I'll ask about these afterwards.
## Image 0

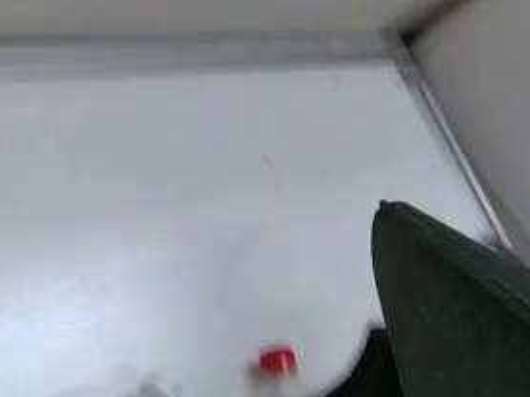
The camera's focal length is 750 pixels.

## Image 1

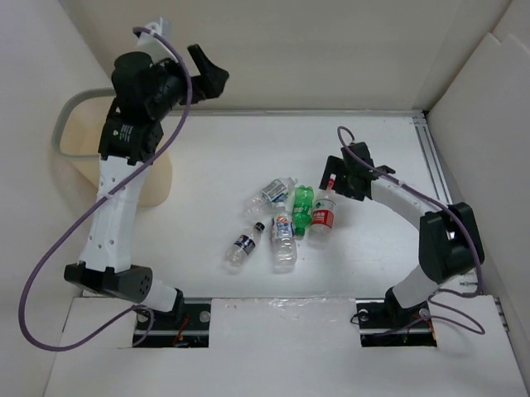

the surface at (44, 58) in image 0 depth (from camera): 72 cm
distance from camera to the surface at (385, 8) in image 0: 97 cm
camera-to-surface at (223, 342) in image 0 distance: 69 cm
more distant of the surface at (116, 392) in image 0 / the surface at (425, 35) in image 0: The surface at (425, 35) in image 0
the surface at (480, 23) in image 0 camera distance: 101 cm
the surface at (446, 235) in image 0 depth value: 12 cm
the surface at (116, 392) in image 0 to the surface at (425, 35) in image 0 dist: 69 cm
